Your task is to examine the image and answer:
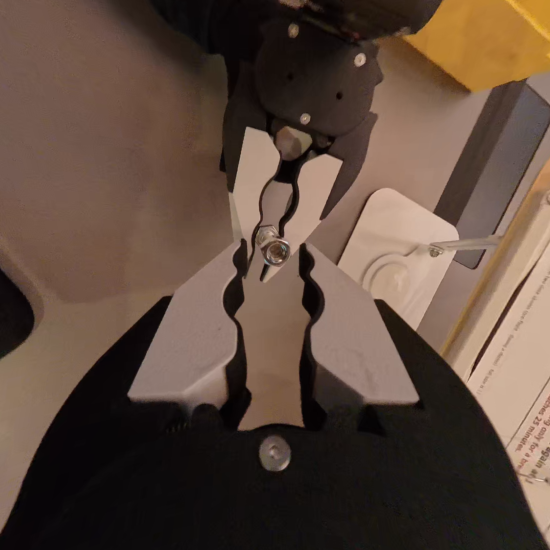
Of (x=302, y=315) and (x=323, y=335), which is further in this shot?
(x=302, y=315)

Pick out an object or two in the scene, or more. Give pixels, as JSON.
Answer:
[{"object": "nut", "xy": [265, 231]}]

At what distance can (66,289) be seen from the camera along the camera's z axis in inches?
10.97

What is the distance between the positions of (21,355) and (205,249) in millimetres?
222

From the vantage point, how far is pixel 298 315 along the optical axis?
35.4 centimetres

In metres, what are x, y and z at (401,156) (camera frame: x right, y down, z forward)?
(0.165, -0.153, 0.341)

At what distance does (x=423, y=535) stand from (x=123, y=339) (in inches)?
3.12

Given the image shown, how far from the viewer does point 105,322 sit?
11.63 inches

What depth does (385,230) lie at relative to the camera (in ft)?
1.163

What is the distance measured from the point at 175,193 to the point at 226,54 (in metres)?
0.135

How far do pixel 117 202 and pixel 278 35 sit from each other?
0.715 feet

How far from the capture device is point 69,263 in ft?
0.899

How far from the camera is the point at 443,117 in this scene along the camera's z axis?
13.54 inches

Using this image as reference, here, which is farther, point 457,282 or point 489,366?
point 457,282

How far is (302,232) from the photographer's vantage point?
0.615 ft

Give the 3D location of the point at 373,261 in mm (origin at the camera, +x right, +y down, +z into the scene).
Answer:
(134, -18, 360)

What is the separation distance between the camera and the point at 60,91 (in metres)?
0.243

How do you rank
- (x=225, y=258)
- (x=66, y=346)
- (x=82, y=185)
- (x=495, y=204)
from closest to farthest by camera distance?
1. (x=225, y=258)
2. (x=82, y=185)
3. (x=66, y=346)
4. (x=495, y=204)
